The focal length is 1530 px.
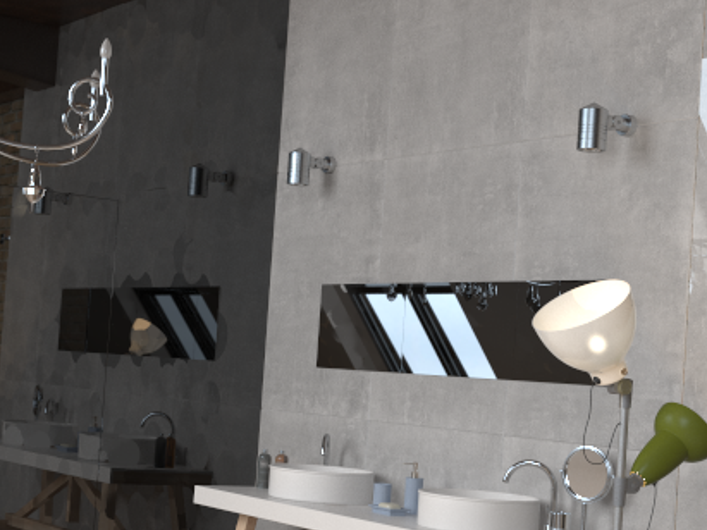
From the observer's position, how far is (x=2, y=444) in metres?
6.48

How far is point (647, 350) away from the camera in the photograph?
530 centimetres

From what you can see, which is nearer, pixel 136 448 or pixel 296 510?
pixel 296 510

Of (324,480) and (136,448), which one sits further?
(136,448)

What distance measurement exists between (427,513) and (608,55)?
177cm

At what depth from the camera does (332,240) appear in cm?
690

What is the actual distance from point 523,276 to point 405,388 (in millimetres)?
824

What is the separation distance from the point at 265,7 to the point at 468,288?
201 centimetres

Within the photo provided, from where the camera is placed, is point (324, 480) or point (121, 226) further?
point (121, 226)

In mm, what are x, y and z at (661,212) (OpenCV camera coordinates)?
(1051, -178, 5316)

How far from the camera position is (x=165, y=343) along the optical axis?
6965mm

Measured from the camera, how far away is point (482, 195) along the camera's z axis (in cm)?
609

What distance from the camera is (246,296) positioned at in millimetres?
7227

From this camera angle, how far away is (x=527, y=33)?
597cm

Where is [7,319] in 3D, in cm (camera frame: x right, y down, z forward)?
(-150, 23, 651)

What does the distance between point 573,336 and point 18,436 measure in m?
3.41

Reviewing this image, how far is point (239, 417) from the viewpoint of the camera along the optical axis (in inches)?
283

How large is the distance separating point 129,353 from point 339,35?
1.74m

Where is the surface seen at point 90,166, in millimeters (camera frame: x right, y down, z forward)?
(-1175, -442, 6759)

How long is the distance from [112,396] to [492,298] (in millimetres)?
1878

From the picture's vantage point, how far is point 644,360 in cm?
531
